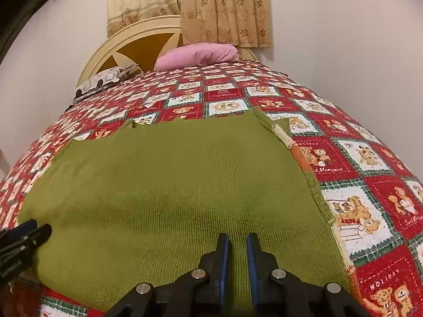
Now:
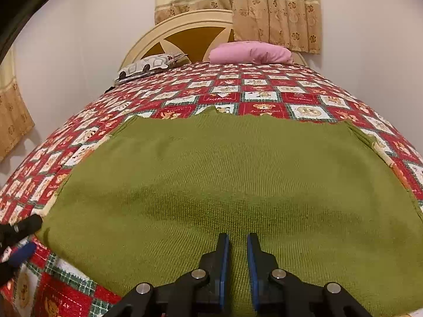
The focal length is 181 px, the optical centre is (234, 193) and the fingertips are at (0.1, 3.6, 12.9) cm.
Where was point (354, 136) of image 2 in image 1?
[258, 122]
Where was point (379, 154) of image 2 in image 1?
[279, 136]
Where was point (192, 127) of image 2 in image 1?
[107, 144]
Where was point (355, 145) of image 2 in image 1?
[257, 131]
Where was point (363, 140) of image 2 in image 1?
[264, 125]
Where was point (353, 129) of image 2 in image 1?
[258, 116]
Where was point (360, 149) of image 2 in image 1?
[261, 134]
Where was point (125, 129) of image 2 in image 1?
[62, 154]
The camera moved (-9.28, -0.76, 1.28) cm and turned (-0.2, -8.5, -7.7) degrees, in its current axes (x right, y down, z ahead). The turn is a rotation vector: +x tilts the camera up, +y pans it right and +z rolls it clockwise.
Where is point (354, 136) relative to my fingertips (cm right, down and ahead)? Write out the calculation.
Same point in image 1: (258, 122)
Lens distortion: too large to triangulate
Depth by eye ≈ 20.1 cm
Right of the camera ≈ 16.5 cm
Down from the camera ≈ -7.9 cm
From the fingertips = (right, down, depth) − fingertips = (16.5, -7.9, 20.1) − (0.1, 3.6, 12.9) = (16.4, -11.5, 7.2) cm
Between the fingers? no
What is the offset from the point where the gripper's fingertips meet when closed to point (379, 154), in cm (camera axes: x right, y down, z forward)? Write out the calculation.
Same point in image 1: (279, 136)
Lens distortion: too large to triangulate
Depth by eye ≈ 16.5 cm
Right of the camera ≈ 17.7 cm
Down from the camera ≈ -4.8 cm
From the fingertips = (right, down, depth) − fingertips = (17.7, -4.8, 16.5) − (0.1, 3.6, 12.9) = (17.6, -8.4, 3.6) cm
Between the fingers? no
